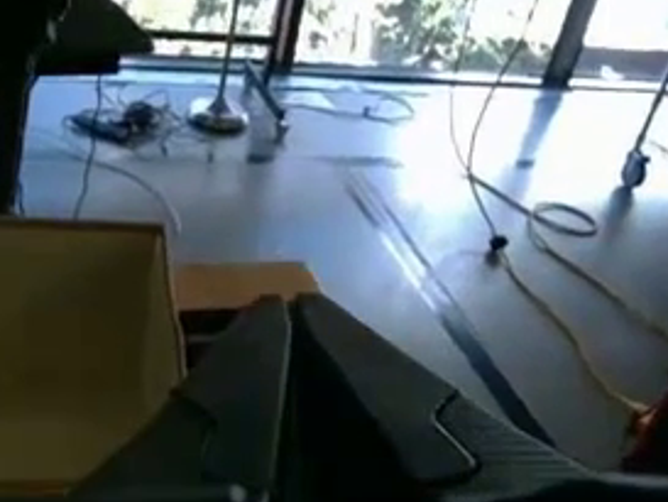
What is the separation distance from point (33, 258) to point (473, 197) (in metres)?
2.70

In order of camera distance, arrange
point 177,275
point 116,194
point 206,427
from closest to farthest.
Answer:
point 206,427 < point 177,275 < point 116,194

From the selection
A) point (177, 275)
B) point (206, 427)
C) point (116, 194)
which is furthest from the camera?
point (116, 194)

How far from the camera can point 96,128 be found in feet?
9.96

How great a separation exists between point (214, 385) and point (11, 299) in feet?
2.15

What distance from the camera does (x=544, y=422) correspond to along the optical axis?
87.46 inches

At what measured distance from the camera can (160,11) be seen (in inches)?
130.07

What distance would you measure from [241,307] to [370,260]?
1.77m

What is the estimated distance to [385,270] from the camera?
267.0 centimetres

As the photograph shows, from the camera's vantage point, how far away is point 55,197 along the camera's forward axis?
2.60 m

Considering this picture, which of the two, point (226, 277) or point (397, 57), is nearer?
point (226, 277)

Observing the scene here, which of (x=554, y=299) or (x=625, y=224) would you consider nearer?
(x=554, y=299)

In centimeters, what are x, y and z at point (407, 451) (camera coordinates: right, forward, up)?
(0.6, 6.6, -1.6)

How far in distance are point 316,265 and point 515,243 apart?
0.81 meters

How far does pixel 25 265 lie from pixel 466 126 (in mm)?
3311

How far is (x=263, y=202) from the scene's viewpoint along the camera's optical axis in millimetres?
2860

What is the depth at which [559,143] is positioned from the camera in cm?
385.5

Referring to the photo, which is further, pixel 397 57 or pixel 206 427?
pixel 397 57

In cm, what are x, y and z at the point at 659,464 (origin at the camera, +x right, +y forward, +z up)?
(71.5, 191.8, -47.2)

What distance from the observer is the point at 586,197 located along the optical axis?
3430mm

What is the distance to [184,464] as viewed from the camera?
2.40 inches

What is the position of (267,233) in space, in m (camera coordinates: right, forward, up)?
(-0.232, 2.699, 0.059)

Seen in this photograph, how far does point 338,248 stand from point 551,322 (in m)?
0.71
